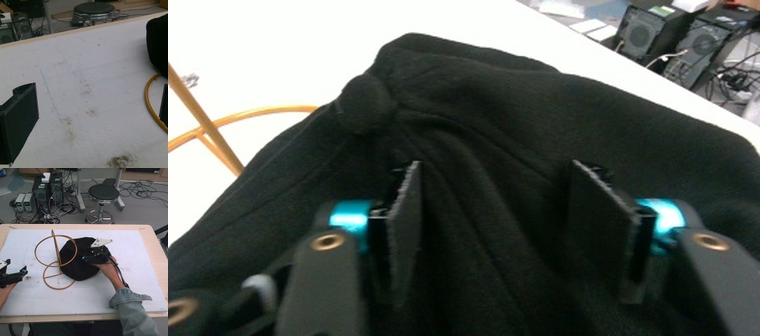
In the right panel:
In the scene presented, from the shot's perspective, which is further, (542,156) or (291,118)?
(291,118)

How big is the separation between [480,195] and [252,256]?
7.1 centimetres

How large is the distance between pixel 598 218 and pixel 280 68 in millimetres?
294

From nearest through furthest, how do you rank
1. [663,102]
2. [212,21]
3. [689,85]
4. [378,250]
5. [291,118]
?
[378,250], [291,118], [663,102], [212,21], [689,85]

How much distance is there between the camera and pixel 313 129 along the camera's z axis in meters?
0.117

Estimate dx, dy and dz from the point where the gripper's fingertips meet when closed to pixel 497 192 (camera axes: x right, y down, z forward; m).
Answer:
(0.003, 0.002, -0.007)

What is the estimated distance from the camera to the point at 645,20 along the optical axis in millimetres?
1177

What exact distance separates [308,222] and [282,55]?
0.837 feet

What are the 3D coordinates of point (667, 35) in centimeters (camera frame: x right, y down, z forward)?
(80.5, -52.2, 119.3)

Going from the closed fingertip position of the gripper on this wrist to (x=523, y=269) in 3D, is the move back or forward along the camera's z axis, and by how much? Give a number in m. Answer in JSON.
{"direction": "back", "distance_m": 0.021}

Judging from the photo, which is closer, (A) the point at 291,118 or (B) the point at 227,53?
(A) the point at 291,118

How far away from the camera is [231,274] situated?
0.086 m

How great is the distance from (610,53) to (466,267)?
1.053 ft

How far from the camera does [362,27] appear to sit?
1.082 ft

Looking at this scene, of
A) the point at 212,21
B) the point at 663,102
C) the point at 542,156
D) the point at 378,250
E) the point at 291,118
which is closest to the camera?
the point at 378,250

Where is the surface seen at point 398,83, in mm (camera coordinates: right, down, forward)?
(-28, -36, 129)

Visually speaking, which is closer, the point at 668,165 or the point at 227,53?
the point at 668,165

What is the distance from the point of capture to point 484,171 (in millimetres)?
106

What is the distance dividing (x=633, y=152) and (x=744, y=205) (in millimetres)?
39

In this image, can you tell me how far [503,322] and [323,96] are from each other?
0.749ft

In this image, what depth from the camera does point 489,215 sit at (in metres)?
0.097

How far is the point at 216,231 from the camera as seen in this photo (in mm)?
91

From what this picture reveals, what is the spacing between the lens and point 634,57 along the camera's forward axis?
1.261m

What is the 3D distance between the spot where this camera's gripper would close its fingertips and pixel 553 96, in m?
0.048

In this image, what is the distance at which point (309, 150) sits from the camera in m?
0.111

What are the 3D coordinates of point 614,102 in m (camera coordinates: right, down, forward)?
(0.063, -0.027, 0.126)

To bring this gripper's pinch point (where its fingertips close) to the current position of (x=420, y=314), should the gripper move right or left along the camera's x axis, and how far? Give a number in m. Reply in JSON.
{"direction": "left", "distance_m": 0.022}
